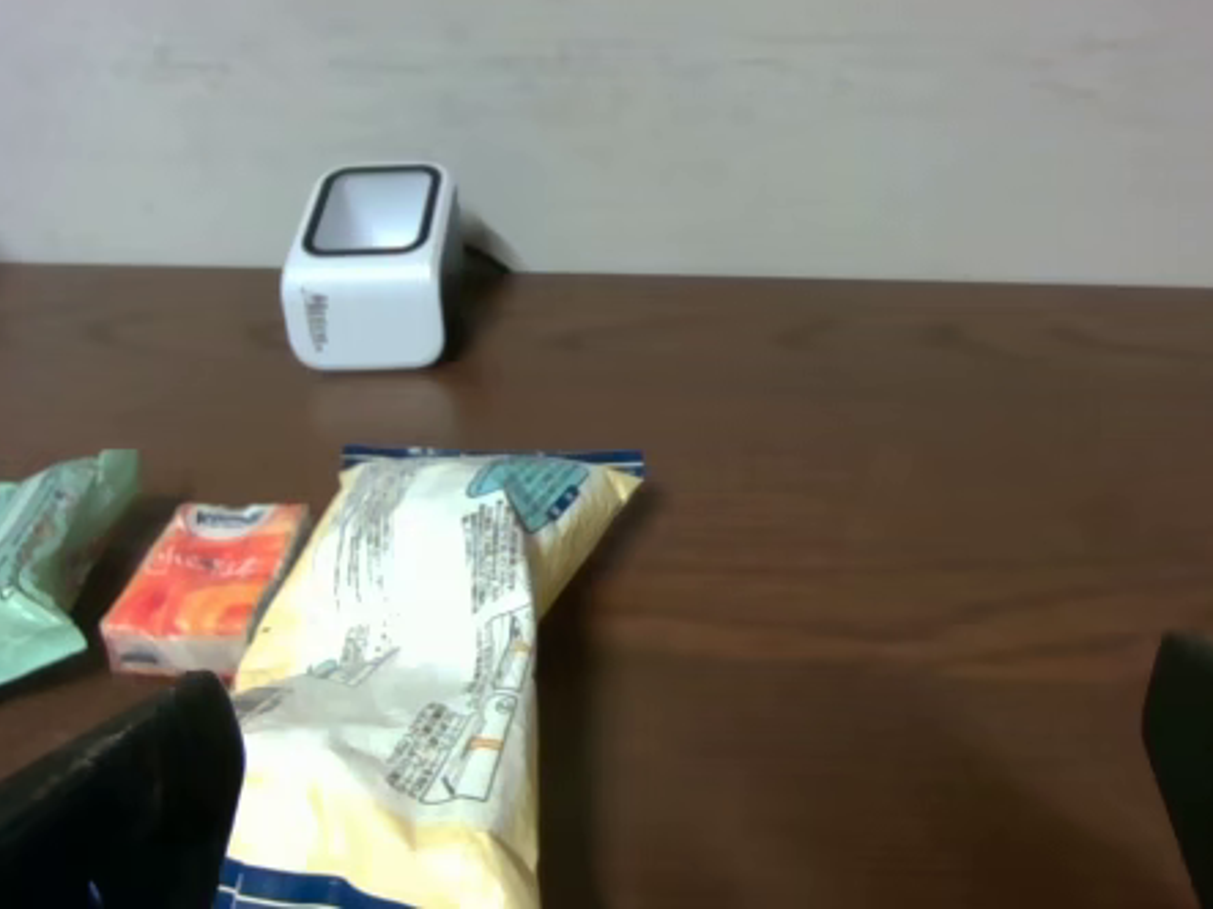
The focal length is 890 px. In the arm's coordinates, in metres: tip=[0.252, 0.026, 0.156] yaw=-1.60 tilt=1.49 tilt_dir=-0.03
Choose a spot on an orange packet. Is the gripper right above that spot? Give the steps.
Orange packet: at (220, 557)
Spot straight below the gripper: below the image
Error right in the image ≈ -0.172 m
Error up in the image ≈ 0.193 m
Image right, in the arm's axes = (cos(yaw), sin(yaw)) = (cos(-1.60), sin(-1.60)) = (-0.029, -1.000)
Image up, in the arm's axes = (-sin(yaw), cos(yaw)) = (1.000, -0.029)
Move = error right × image right + error up × image up = -0.172 × (-0.029, -1.000) + 0.193 × (1.000, -0.029) = (0.198, 0.166) m
Goal = tip + move = (0.252, 0.026) + (0.198, 0.166) = (0.450, 0.192) m
Length of the move = √(0.198² + 0.166²) = 0.258 m
Lined up (within 0.02 m)? 0.258 ≥ 0.02, so no
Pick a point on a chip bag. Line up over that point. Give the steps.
Chip bag: at (384, 680)
Spot straight below the gripper: below the image
Error right in the image ≈ -0.088 m
Error up in the image ≈ 0.123 m
Image right, in the arm's axes = (cos(yaw), sin(yaw)) = (cos(-1.60), sin(-1.60)) = (-0.029, -1.000)
Image up, in the arm's axes = (-sin(yaw), cos(yaw)) = (1.000, -0.029)
Move = error right × image right + error up × image up = -0.088 × (-0.029, -1.000) + 0.123 × (1.000, -0.029) = (0.126, 0.084) m
Goal = tip + move = (0.252, 0.026) + (0.126, 0.084) = (0.378, 0.110) m
Length of the move = √(0.126² + 0.084²) = 0.151 m
Already lined up (within 0.02 m)? 0.151 ≥ 0.02, so no
